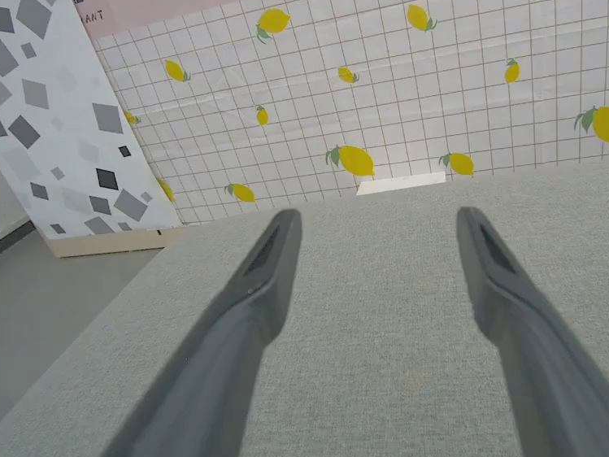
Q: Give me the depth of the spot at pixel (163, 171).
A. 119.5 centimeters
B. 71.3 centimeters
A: A
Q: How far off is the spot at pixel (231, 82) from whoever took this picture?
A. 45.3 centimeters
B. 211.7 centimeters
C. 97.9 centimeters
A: C
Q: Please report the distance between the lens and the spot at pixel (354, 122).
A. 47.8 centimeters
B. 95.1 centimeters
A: B
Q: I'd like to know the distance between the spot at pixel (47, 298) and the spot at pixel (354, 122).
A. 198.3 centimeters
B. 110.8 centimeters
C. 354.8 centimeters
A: B
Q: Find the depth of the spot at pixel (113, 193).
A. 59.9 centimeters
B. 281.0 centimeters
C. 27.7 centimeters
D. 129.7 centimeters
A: D
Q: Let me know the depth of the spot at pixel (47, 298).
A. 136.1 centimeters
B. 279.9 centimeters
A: A
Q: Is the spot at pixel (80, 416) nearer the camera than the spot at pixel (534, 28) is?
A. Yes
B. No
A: A
